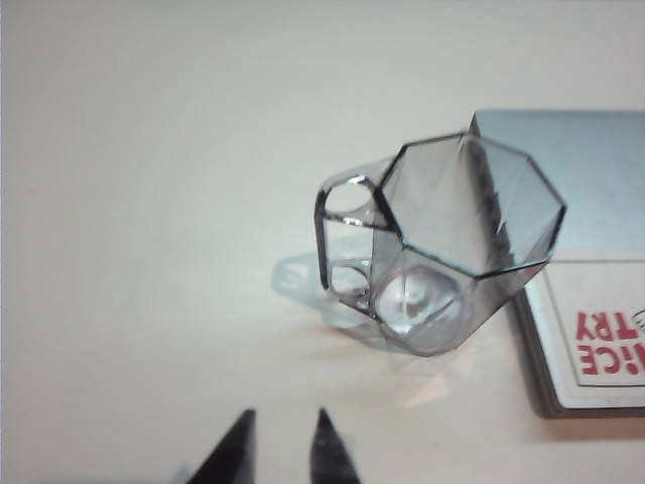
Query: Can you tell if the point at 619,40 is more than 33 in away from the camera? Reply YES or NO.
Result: NO
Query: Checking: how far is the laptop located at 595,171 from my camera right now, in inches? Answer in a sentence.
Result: The laptop located at 595,171 sits 13 in from the camera.
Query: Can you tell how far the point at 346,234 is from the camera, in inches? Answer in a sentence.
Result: Measured from the camera, the point at 346,234 is 12 in away.
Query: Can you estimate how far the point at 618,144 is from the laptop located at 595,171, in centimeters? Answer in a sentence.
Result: The segment joining the laptop located at 595,171 and the point at 618,144 has a length of 4 cm.
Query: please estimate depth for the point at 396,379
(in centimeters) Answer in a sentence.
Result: In camera coordinates, the point at 396,379 has a depth of 26 cm.
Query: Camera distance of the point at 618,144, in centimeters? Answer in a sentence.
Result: Looking through the camera, the point at 618,144 is about 34 cm away.
